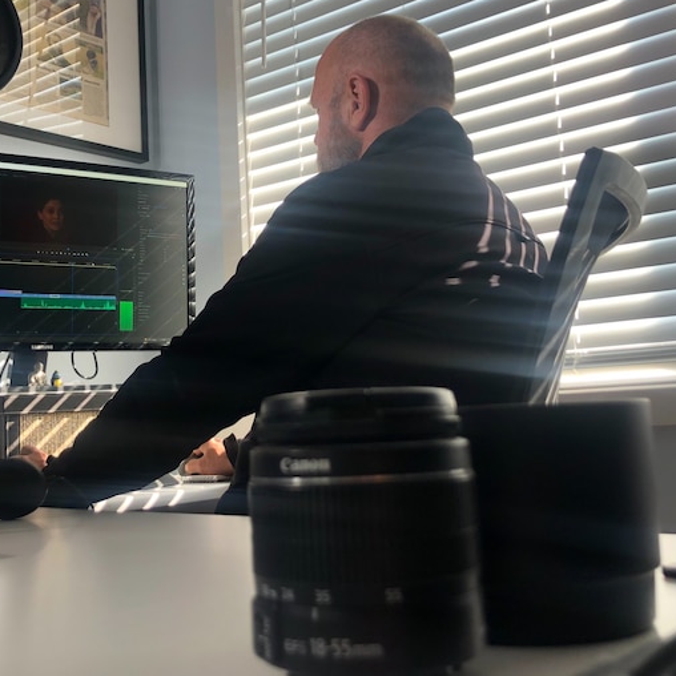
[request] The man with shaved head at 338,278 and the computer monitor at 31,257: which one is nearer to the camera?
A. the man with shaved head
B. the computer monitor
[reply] A. the man with shaved head
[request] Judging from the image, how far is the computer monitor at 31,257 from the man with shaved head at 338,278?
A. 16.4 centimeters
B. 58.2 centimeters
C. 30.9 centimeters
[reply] B. 58.2 centimeters
